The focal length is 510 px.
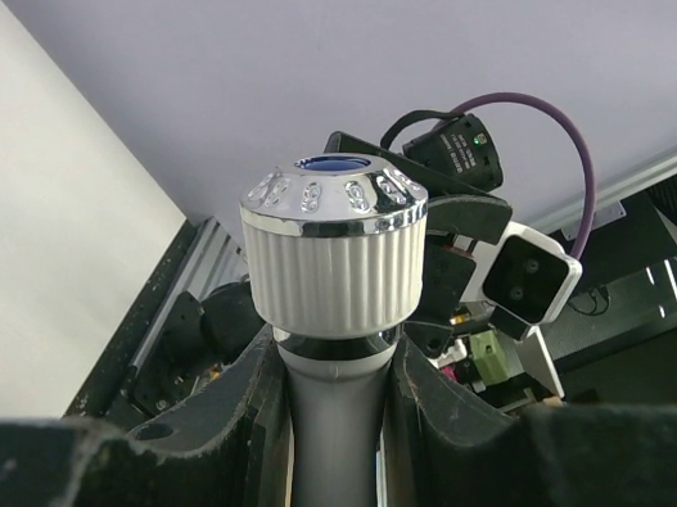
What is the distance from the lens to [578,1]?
683 millimetres

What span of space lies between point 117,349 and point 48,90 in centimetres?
35.0

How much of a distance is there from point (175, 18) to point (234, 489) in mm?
773

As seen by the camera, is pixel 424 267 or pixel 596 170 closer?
pixel 424 267

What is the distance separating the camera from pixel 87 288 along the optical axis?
1.812 feet

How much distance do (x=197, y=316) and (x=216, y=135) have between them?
297 mm

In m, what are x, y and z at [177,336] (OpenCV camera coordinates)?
(-0.191, 0.099, 0.598)

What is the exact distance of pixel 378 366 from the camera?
0.10m

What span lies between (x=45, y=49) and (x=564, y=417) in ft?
2.88

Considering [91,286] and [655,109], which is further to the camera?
[655,109]

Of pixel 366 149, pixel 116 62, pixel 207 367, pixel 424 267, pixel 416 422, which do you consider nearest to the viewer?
pixel 416 422

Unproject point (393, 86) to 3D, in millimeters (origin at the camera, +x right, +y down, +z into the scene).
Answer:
(82, -247, 750)

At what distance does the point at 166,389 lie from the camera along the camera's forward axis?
1.878ft

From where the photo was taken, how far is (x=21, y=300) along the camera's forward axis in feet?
1.55

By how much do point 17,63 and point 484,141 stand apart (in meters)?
0.58

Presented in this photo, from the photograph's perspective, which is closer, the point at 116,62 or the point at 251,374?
the point at 251,374

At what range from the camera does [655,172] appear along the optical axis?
786 millimetres

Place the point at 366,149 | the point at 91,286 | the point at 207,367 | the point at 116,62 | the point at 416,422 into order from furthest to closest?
the point at 116,62
the point at 207,367
the point at 91,286
the point at 366,149
the point at 416,422

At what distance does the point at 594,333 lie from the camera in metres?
4.83

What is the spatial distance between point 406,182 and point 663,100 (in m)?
0.83

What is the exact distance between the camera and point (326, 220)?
0.276 feet

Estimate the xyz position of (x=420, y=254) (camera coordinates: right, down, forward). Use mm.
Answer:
(17, 0, 101)

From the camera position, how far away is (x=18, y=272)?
1.592ft
